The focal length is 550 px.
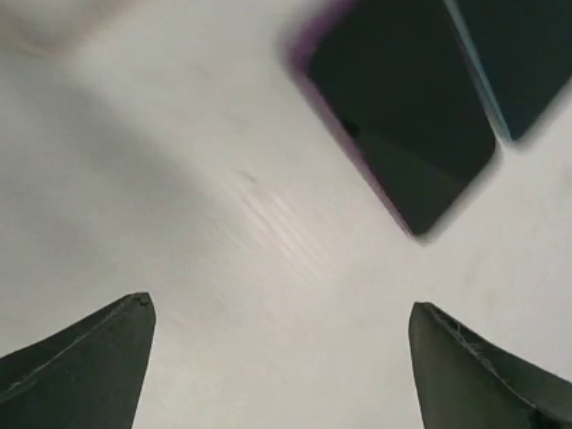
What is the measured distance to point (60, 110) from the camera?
0.601 feet

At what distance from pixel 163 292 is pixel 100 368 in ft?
0.400

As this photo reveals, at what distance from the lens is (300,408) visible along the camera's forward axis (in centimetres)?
31.9

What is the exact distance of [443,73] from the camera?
258 millimetres

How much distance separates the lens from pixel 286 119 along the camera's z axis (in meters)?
0.232

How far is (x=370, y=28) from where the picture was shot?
225mm

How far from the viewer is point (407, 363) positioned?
362mm

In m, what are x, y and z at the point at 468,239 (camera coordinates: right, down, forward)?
(0.114, 0.015, 0.341)

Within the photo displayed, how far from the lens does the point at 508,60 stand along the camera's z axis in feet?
0.915

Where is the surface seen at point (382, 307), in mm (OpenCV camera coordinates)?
(56, 55, 321)

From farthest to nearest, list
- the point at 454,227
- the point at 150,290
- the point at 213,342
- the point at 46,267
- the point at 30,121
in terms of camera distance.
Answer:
the point at 454,227 > the point at 213,342 > the point at 150,290 > the point at 46,267 > the point at 30,121

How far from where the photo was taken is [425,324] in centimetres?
13.2

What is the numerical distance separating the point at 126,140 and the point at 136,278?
5.8 centimetres

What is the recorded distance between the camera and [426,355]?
0.129 m

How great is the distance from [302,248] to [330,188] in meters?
0.032

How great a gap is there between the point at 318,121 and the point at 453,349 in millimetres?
152

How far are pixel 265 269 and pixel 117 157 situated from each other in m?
0.091

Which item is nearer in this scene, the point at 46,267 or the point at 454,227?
the point at 46,267

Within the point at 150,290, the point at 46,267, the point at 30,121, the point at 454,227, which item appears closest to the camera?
the point at 30,121

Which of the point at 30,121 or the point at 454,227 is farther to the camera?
the point at 454,227

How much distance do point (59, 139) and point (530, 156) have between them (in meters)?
0.275

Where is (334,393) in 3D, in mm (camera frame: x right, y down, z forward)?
(30, 109, 330)

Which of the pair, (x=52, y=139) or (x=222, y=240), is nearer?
(x=52, y=139)
